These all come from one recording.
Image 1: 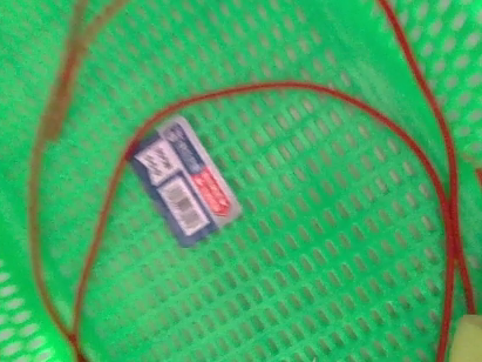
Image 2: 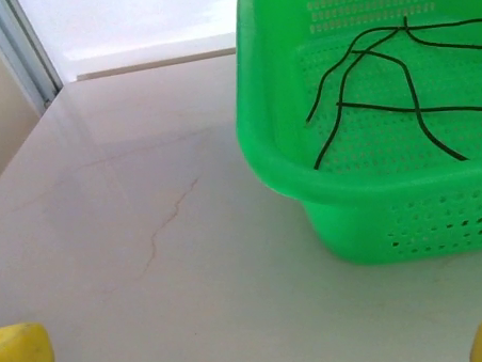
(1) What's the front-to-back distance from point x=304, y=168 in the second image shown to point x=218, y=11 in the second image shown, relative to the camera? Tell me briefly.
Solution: 335 mm farther.
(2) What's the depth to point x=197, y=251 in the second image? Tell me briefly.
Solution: Roughly 285 mm from the viewpoint.
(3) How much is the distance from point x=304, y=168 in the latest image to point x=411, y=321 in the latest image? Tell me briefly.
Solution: Approximately 107 mm.
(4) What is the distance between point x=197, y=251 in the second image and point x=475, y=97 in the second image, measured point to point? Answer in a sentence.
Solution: It comes to 256 mm.
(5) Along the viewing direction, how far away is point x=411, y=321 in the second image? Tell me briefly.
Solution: About 216 mm from the camera.
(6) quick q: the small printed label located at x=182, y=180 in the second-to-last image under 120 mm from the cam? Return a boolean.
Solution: False
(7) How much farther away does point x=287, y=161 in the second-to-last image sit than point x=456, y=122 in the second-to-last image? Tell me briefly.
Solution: 27 mm, approximately.
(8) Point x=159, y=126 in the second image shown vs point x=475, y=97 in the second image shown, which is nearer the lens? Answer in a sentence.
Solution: Point x=475, y=97 in the second image shown is nearer the lens.
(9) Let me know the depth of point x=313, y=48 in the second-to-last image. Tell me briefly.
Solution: Approximately 200 mm.
